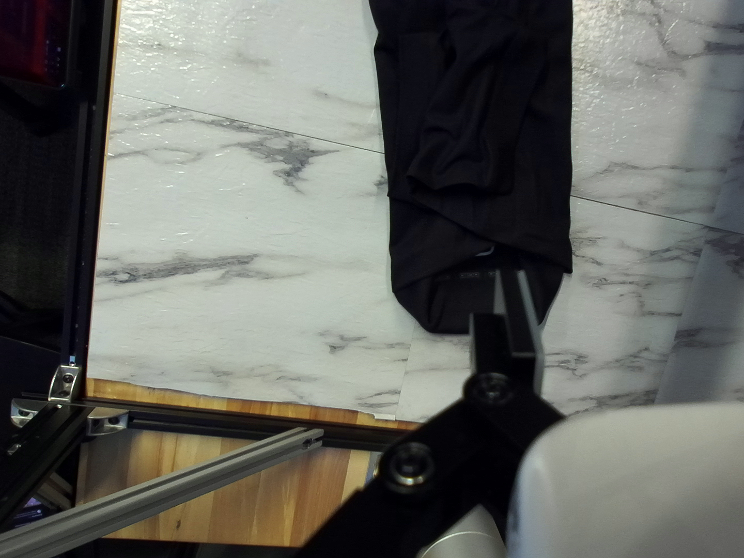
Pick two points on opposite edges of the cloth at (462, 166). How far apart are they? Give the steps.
Real size ≈ 18.6 cm
Edge pixels: (386, 166), (571, 166)
Apparent size = 571 − 386 = 185 px
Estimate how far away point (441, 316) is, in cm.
56.4
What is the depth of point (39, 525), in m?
0.37
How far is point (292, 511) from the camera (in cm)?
60.7
